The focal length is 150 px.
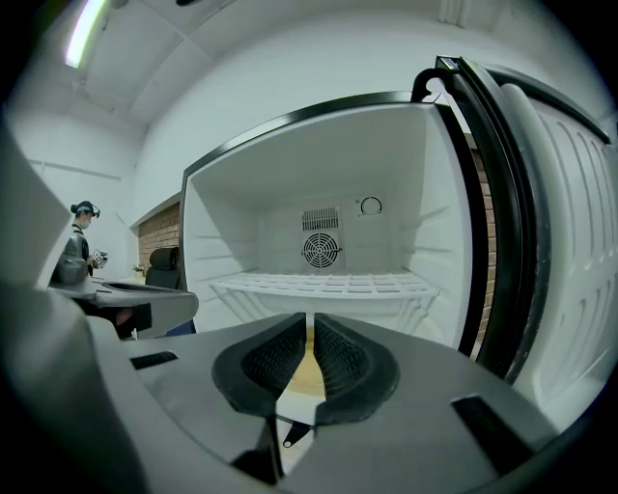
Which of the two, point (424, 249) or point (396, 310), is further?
point (396, 310)

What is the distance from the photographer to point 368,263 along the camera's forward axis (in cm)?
31.7

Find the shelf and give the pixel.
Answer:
(328, 283)

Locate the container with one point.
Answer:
(300, 379)

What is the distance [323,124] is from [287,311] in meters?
0.417

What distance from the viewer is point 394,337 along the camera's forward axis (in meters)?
0.065

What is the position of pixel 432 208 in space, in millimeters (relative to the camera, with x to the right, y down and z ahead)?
(141, -40, 138)

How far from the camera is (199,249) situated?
236 mm

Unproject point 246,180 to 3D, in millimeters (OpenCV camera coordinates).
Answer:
(-118, -118, 249)

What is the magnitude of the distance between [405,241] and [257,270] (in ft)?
1.166

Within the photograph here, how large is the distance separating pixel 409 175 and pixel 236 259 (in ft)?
1.239

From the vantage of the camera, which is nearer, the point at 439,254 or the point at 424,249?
the point at 439,254

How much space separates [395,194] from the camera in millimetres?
272

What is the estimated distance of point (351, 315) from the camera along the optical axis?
1.092ft

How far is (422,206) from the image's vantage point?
0.161 metres

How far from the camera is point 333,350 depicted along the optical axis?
78 mm

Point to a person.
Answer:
(81, 246)

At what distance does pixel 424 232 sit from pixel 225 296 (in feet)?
1.241

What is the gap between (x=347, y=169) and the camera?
0.231 meters

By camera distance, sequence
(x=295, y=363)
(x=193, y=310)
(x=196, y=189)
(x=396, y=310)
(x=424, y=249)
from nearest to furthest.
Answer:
(x=295, y=363)
(x=193, y=310)
(x=424, y=249)
(x=196, y=189)
(x=396, y=310)
